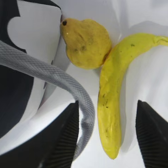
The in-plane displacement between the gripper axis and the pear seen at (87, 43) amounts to 2cm to the left and 2cm up.
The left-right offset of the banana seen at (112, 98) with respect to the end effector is 1cm to the right.
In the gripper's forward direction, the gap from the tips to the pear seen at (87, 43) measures 13cm.
